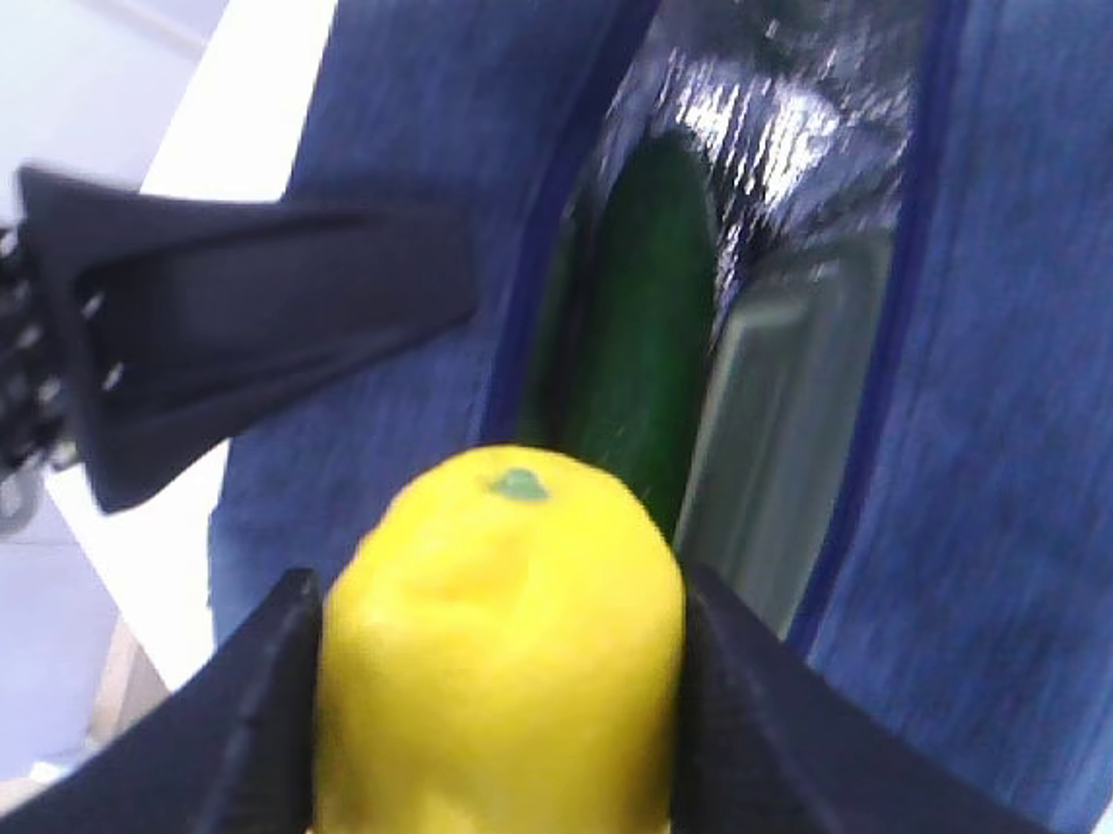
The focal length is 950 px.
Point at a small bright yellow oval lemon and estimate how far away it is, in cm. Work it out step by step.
Pixel: (504, 621)
Endpoints: (319, 681), (673, 707)
Span in the image = √((673 − 319)² + (707 − 681)²) = 355 px
Real span ≈ 3.8 cm
Depth = focal length × real span / span in the image = 950 × 3.8 / 355 = 10.2 cm
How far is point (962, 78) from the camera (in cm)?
14.7
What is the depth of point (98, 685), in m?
1.575
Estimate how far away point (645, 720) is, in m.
0.099
